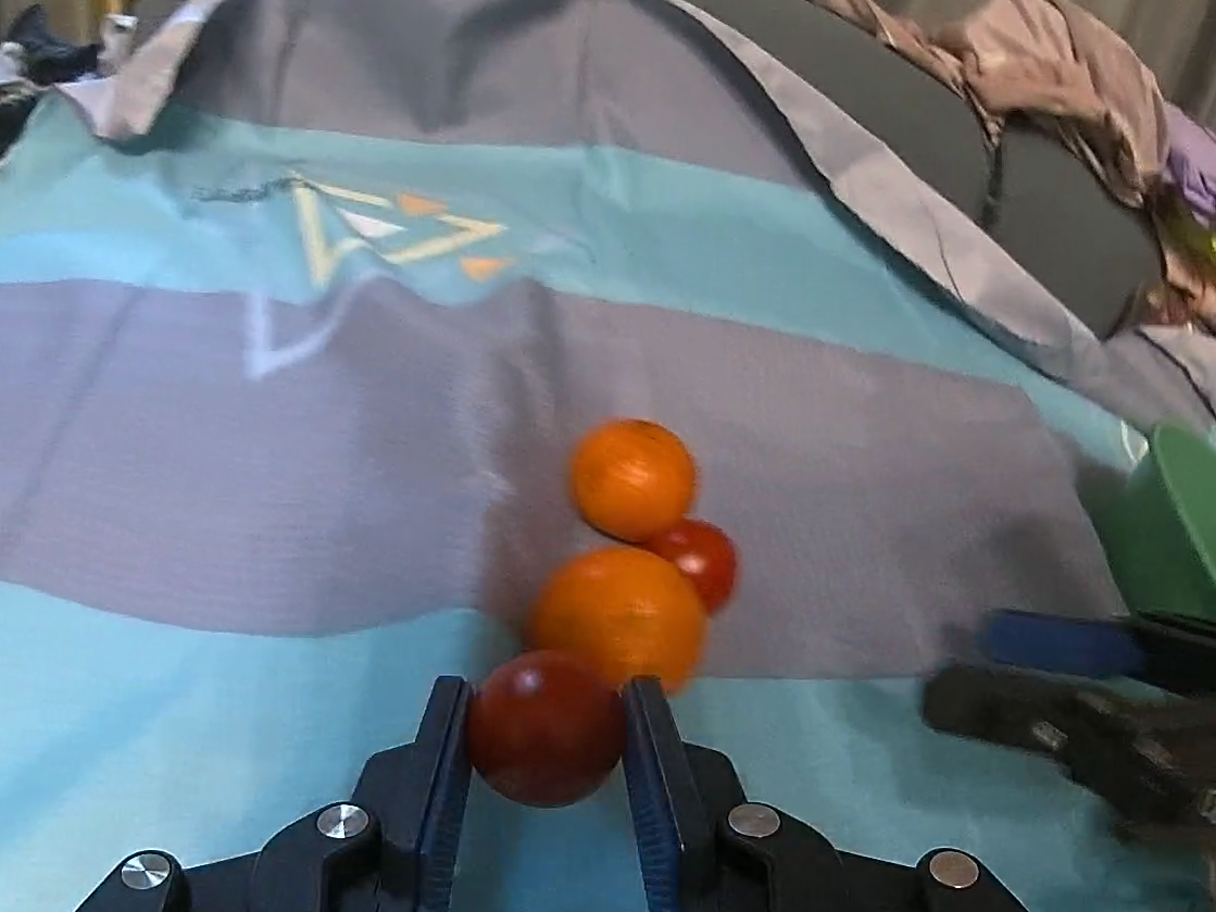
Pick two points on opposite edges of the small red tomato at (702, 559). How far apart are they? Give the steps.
Physical size ≈ 2.8 cm
Opposite edges: (671, 526), (734, 592)
Size in the image = sqrt((734 - 671)^2 + (592 - 526)^2) = 91 px
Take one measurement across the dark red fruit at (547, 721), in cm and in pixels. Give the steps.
Physical size ≈ 2.7 cm
Opposite edges: (547, 651), (547, 807)
Size in the image = 807 - 651 = 156 px
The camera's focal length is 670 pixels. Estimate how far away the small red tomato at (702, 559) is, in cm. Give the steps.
Distance from the camera = focal length * physical size / size in the image = 670 * 2.8 / 91 = 20.6 cm
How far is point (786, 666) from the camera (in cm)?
20.8
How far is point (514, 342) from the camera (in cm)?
24.0
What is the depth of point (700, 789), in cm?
8.6
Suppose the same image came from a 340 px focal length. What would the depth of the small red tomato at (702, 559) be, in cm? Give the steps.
Distance from the camera = focal length * physical size / size in the image = 340 * 2.8 / 91 = 10.5 cm
